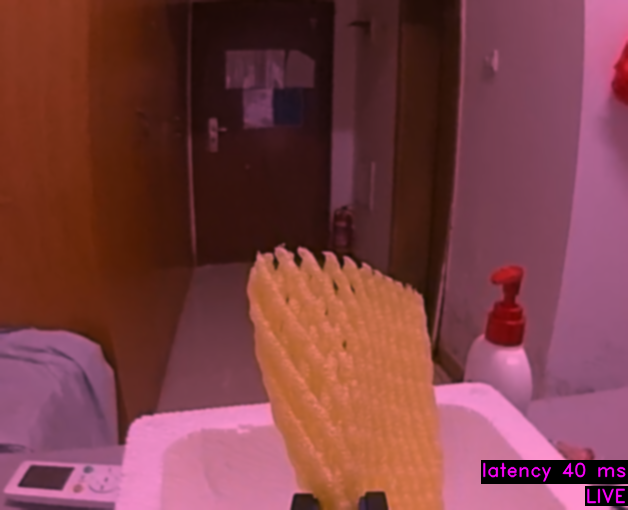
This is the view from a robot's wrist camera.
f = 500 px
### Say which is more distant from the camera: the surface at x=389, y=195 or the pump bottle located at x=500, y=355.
the surface at x=389, y=195

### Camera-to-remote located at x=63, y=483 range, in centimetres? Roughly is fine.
approximately 36cm

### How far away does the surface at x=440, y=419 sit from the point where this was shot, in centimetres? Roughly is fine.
approximately 22cm

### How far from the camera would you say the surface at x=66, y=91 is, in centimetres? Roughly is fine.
approximately 112cm

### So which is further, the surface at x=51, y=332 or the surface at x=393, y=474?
the surface at x=51, y=332

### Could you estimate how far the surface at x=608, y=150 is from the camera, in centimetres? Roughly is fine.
approximately 125cm

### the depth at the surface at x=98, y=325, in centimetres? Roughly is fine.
approximately 128cm

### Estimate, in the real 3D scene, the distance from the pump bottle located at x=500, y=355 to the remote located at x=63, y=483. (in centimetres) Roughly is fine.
approximately 36cm

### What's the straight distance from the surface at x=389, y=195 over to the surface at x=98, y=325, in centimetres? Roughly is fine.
approximately 201cm

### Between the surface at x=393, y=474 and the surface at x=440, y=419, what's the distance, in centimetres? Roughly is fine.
approximately 11cm

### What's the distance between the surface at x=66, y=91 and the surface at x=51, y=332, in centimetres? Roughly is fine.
approximately 64cm

